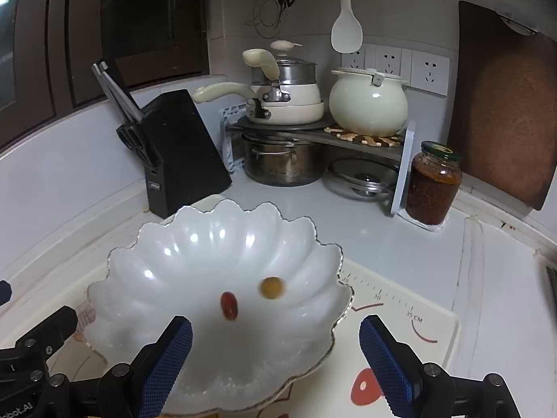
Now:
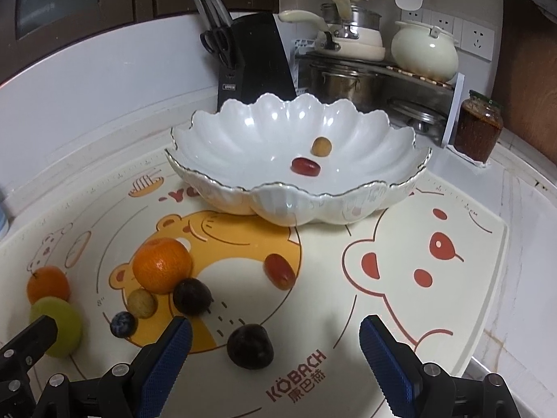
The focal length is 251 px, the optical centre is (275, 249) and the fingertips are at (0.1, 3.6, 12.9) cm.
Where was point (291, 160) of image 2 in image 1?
[219, 295]
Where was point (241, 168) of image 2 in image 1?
[167, 309]
